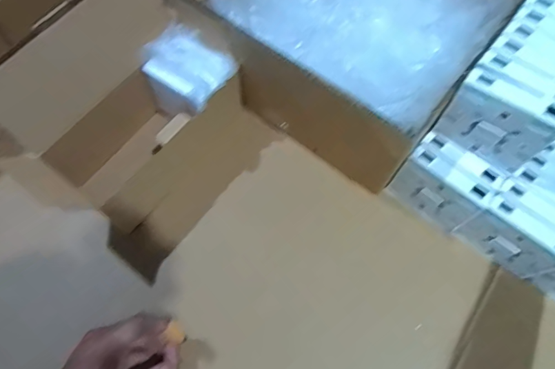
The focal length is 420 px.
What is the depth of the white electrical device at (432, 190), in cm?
45.2
